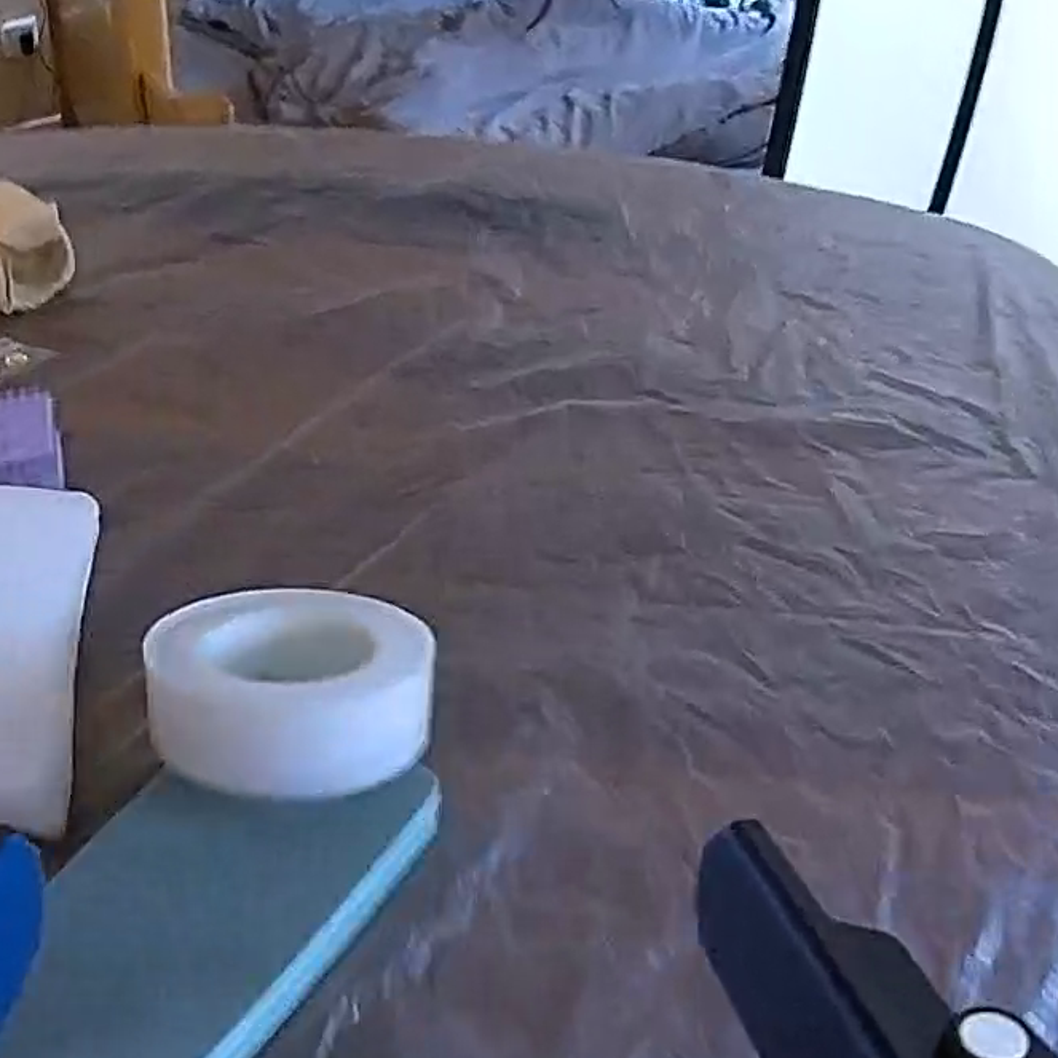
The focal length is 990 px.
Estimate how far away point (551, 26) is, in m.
1.497
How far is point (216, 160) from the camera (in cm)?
35.3
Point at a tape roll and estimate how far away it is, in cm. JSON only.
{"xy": [278, 696], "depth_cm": 15.1}
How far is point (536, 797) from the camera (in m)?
0.177
